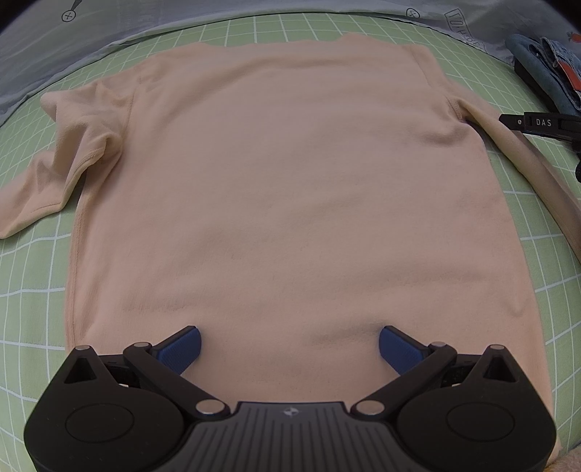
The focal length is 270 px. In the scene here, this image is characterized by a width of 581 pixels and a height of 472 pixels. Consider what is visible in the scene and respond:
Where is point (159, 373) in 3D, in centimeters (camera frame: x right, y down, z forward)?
(-4.1, 3.5, 7.4)

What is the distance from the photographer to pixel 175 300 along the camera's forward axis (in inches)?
6.18

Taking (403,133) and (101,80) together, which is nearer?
(403,133)

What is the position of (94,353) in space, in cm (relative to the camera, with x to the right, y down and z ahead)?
(-7.2, 3.3, 7.7)

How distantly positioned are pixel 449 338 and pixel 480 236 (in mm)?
84

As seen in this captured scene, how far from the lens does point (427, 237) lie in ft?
0.54

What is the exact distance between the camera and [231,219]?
0.554ft

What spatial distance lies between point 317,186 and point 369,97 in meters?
0.12

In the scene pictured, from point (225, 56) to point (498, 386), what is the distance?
359 millimetres

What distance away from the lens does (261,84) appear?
0.714 ft

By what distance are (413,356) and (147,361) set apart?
0.340ft

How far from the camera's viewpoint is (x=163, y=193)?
0.594 feet

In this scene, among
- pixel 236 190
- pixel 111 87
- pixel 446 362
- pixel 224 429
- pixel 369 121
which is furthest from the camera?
pixel 111 87

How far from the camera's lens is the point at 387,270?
0.16m

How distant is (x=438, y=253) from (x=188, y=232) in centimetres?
16.6

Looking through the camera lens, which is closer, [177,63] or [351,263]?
[351,263]

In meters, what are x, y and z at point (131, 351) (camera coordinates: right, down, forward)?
(-0.058, 0.032, 0.085)

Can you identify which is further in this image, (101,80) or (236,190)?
(101,80)

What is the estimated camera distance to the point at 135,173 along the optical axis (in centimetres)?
18.8

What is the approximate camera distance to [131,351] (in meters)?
0.09

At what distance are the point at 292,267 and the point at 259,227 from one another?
0.108ft

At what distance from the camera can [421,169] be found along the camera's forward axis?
0.18 meters

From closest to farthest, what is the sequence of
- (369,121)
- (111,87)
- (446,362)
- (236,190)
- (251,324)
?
(446,362)
(251,324)
(236,190)
(369,121)
(111,87)
